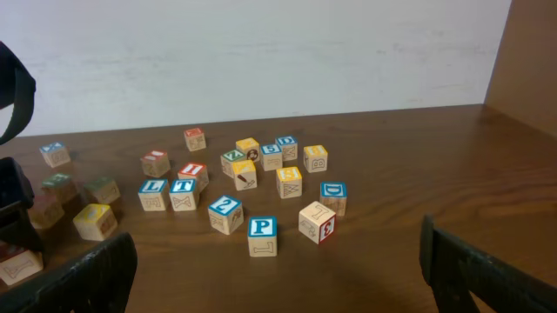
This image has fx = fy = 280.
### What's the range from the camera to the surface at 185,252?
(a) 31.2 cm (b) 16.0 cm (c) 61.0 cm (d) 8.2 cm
a

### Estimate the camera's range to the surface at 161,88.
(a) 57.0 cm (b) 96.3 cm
a

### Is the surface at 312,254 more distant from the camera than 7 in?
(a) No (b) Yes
b

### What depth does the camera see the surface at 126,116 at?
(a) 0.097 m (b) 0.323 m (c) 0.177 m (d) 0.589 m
d

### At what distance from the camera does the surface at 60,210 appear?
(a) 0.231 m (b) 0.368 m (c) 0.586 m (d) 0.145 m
b

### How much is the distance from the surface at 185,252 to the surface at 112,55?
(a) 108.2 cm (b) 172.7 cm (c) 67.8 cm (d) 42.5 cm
d

